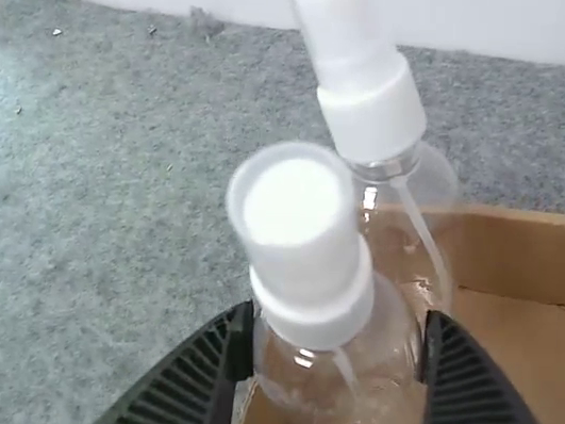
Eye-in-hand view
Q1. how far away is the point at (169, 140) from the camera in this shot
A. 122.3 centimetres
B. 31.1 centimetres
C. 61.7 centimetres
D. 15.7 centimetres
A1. B.

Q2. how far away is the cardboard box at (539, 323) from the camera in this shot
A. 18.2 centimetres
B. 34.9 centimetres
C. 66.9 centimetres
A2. A.

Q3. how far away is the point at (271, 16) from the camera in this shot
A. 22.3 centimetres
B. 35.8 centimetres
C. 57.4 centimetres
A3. B.

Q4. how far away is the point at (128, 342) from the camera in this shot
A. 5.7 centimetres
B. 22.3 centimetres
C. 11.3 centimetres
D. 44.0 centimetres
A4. B.

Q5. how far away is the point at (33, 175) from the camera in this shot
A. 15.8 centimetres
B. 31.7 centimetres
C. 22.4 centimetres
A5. B.

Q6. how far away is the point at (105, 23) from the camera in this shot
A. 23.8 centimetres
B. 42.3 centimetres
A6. B.

